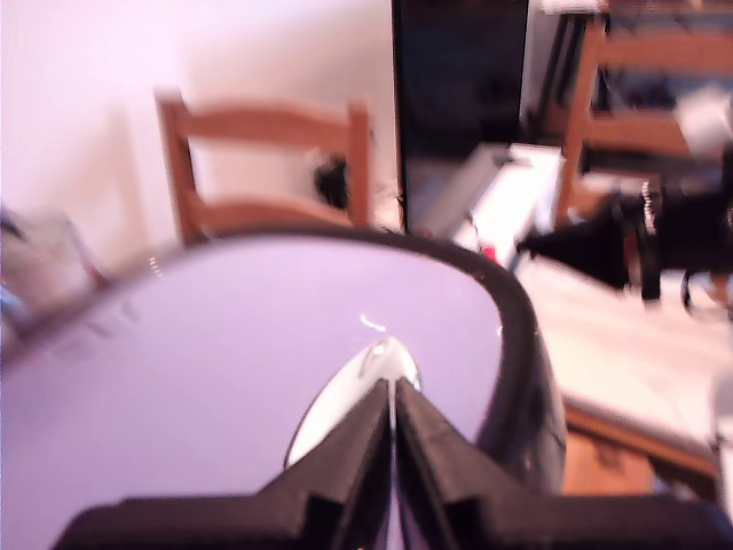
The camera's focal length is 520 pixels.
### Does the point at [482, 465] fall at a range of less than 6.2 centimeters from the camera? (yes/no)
no

